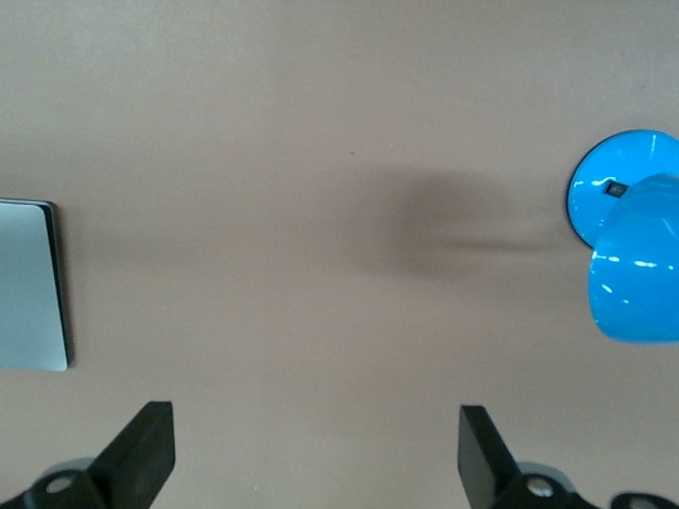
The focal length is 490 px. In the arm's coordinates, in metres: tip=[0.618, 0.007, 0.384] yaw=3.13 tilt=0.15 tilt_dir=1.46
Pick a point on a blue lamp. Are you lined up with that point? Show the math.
Blue lamp: pixel (672, 249)
Spot straight below the gripper: (344, 199)
Gap right in the image ~ 0.208 m
Gap up in the image ~ 0.013 m, ignoring height (the point only appears below the landing spot because of the viewpoint)
Image right, in the arm's axes = (cos(yaw), sin(yaw)) = (cos(3.13), sin(3.13)) = (-1.000, 0.012)
Image up, in the arm's axes = (-sin(yaw), cos(yaw)) = (-0.012, -1.000)
Move = gap right * image right + gap up * image up = 0.208 * (-1.000, 0.012) + 0.013 * (-0.012, -1.000) = (-0.208, -0.011) m
Goal = tip + move = (0.618, 0.007) + (-0.208, -0.011) = (0.410, -0.004) m
Distance to move = sqrt((-0.208)**2 + (-0.011)**2) = 0.208 m
Lined up (within 0.02 m)? 0.208 >= 0.02, so no
